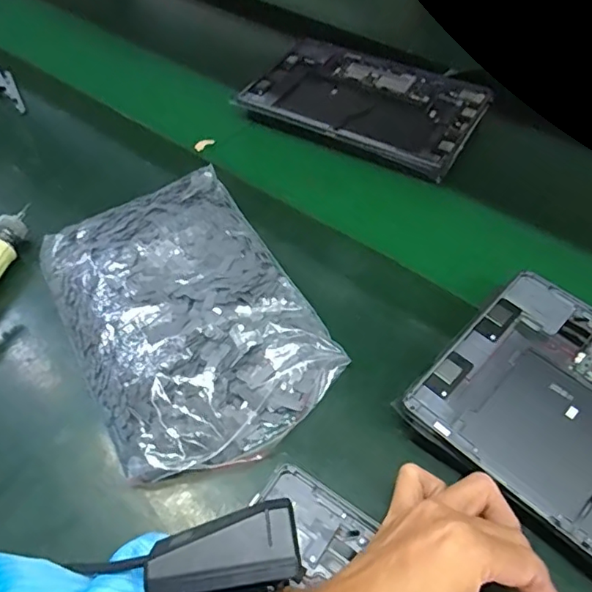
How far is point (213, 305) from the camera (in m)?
0.43
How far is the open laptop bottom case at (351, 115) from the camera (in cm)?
62.7
